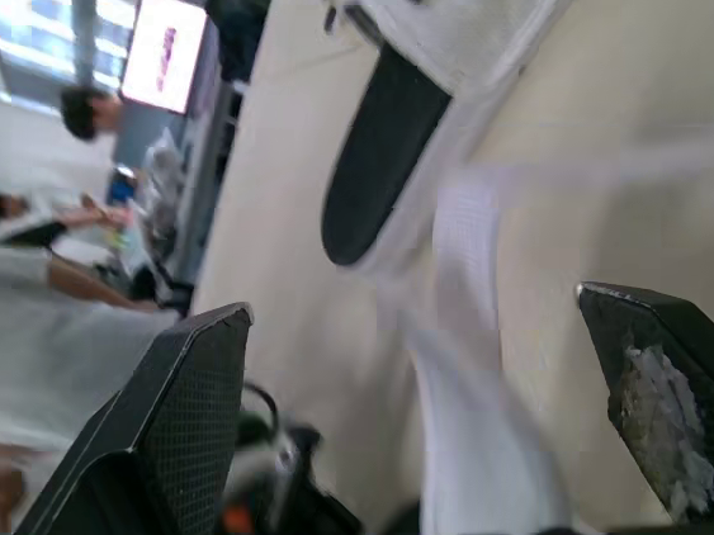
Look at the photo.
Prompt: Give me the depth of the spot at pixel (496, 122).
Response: 21.8 cm

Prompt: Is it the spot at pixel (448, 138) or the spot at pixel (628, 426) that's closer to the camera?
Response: the spot at pixel (628, 426)

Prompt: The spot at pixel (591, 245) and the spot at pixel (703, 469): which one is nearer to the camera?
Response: the spot at pixel (703, 469)

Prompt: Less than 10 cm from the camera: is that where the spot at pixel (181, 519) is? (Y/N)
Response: Y

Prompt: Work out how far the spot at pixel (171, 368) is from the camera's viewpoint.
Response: 7.1 cm

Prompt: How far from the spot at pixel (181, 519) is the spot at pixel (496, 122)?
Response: 20.0 cm

